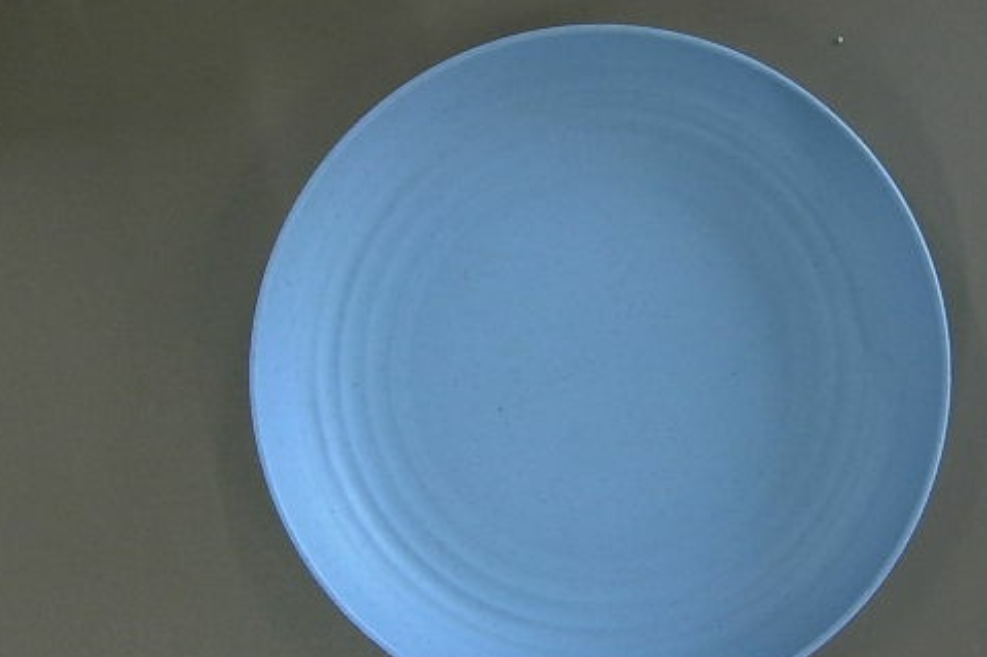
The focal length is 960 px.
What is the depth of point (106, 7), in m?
0.333
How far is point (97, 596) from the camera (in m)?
0.332
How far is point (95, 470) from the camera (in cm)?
33.2
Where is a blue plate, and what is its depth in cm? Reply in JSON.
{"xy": [600, 367], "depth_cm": 33.2}
